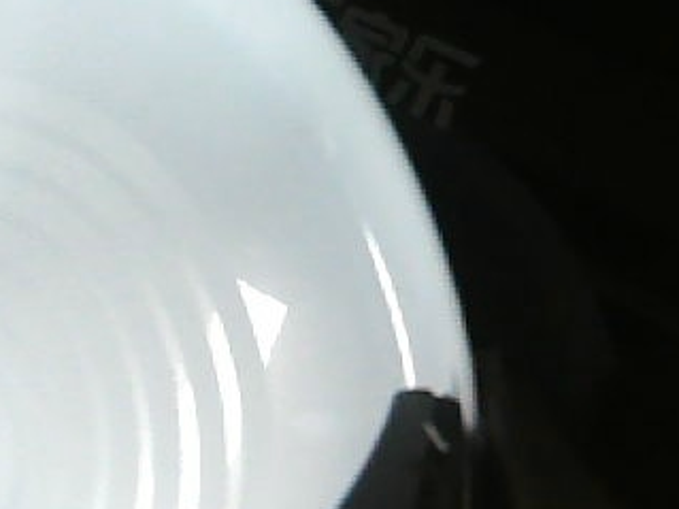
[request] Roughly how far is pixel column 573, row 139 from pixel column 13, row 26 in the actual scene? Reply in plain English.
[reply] A string stretched from pixel column 573, row 139 to pixel column 13, row 26 would measure 9.6 cm.
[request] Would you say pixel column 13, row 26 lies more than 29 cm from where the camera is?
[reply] no
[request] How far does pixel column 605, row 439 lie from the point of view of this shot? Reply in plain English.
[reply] Pixel column 605, row 439 lies at roughly 17.5 cm from the camera.
